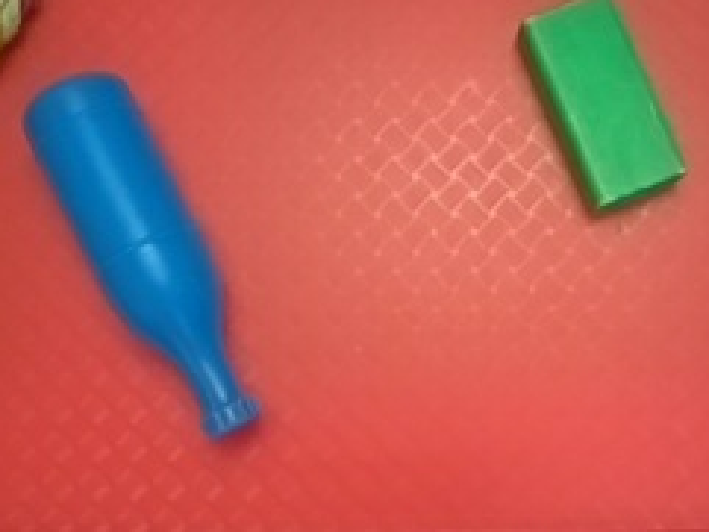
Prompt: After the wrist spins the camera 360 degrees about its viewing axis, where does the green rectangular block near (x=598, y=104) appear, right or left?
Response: right

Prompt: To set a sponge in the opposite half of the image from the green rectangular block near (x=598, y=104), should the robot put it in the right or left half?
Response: left

